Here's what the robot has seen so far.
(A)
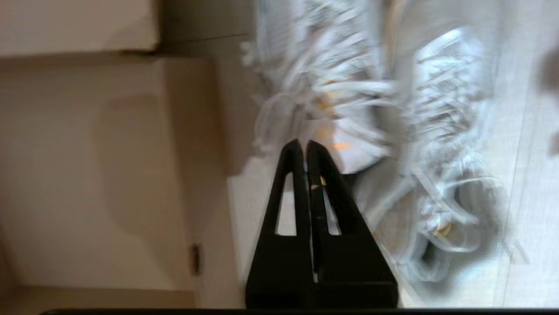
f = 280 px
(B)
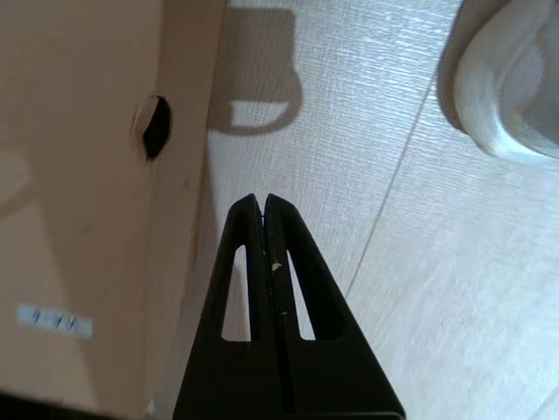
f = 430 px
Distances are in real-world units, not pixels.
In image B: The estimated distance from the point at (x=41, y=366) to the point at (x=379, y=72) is 26.3 cm.
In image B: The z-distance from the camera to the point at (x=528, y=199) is 32.4 cm.
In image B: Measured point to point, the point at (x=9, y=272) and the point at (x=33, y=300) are 1.7 cm apart.
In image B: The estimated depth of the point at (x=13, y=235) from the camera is 17.6 cm.
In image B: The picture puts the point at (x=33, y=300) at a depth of 19.0 cm.
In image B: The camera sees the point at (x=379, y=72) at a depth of 29.0 cm.
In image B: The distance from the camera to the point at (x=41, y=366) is 20.2 cm.
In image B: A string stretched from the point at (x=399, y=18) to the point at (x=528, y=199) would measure 15.6 cm.
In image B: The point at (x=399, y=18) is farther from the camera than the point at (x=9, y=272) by 9.1 cm.
